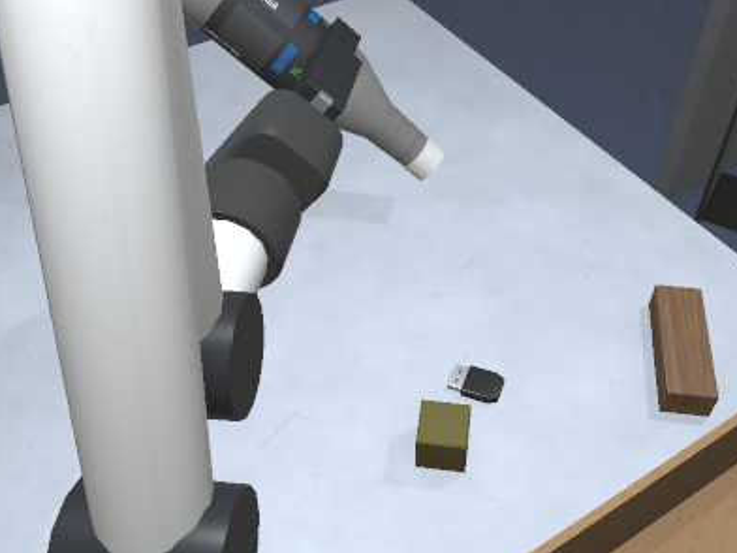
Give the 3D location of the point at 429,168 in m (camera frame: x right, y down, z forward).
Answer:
(0.046, -0.081, 0.590)

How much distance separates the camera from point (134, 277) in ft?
0.792

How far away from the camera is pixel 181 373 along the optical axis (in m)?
0.267

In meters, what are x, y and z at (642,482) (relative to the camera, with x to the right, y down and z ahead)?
(0.137, 0.103, 0.388)

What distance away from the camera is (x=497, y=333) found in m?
0.551

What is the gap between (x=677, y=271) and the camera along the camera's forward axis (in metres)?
0.586

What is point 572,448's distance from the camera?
19.16 inches

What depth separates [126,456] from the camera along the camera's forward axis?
0.878 ft

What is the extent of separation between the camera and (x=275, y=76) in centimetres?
54.2

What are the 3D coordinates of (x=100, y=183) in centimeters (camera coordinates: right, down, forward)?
(-7.7, -2.7, 22.7)

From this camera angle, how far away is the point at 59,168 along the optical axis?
22.4 centimetres

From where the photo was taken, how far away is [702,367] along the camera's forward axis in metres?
0.499
